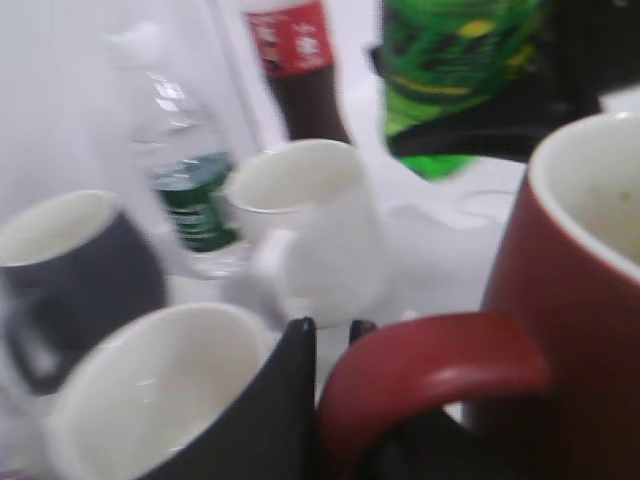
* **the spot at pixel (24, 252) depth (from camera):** 26.3 cm
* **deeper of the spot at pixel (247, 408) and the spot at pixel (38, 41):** the spot at pixel (38, 41)
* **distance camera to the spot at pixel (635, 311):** 5.8 cm
